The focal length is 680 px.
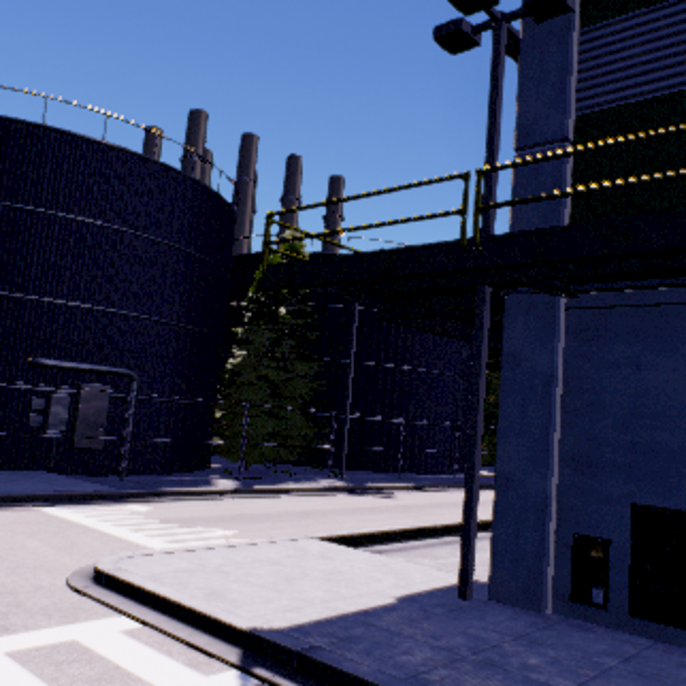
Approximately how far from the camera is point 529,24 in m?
11.8

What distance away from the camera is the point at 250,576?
1108 cm

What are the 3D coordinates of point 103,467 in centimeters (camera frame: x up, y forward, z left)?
(-456, 2502, 875)

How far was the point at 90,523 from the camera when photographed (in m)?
16.1

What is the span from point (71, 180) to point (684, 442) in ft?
73.0

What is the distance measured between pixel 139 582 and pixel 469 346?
3659cm

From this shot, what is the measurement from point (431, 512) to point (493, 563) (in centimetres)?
1280

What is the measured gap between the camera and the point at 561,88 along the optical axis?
11199 millimetres

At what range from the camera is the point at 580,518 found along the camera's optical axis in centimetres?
1022

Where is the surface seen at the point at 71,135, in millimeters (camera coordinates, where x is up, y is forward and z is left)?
(7492, 24678, 9805)

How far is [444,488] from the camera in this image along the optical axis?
32.0 m

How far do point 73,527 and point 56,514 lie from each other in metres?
1.78

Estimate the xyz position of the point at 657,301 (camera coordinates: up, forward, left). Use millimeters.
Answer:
(602, 9906, -4590)

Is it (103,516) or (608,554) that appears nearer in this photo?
(608,554)

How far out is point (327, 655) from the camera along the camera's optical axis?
7624 millimetres

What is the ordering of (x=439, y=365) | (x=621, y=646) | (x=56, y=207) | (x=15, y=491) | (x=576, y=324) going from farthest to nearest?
(x=439, y=365)
(x=56, y=207)
(x=15, y=491)
(x=576, y=324)
(x=621, y=646)

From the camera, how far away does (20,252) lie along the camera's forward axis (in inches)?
934

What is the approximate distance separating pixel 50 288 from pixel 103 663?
62.2 feet

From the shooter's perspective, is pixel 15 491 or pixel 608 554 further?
pixel 15 491

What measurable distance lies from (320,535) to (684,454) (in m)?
8.33

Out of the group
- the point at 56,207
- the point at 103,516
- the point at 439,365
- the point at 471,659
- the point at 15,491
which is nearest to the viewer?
the point at 471,659

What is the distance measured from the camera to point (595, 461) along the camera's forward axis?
10185mm

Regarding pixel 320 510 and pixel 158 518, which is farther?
pixel 320 510
